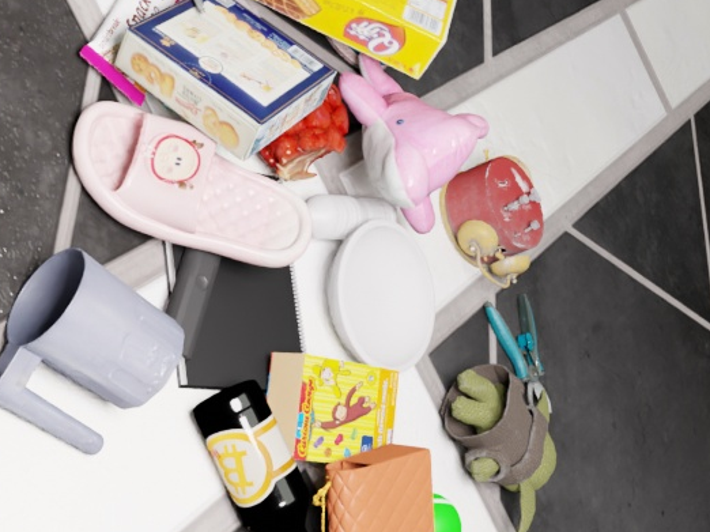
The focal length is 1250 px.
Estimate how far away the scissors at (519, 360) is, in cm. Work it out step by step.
Opposite edges: (517, 302), (550, 413)
Real size across the line of sight ≈ 13.1 cm
Size in pixels = sqrt((550 - 517)^2 + (413 - 302)^2) = 116 px
Distance from the camera = focal length * real size / size in pixels = 1250 * 13.1 / 116 = 141.2 cm
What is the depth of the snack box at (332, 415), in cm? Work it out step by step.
Opposite edges: (266, 397), (397, 397)
Real size across the line of sight ≈ 11.6 cm
Size in pixels = 397 - 266 = 131 px
Distance from the camera = focal length * real size / size in pixels = 1250 * 11.6 / 131 = 110.7 cm
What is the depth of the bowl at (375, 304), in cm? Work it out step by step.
Opposite edges: (381, 219), (381, 367)
Real size across the line of sight ≈ 14.4 cm
Size in pixels = 367 - 219 = 148 px
Distance from the camera = focal length * real size / size in pixels = 1250 * 14.4 / 148 = 121.6 cm
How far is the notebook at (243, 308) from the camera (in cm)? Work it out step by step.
Opposite edges: (203, 251), (203, 388)
Real size across the line of sight ≈ 12.2 cm
Size in pixels = 388 - 251 = 137 px
Distance from the camera = focal length * real size / size in pixels = 1250 * 12.2 / 137 = 111.3 cm
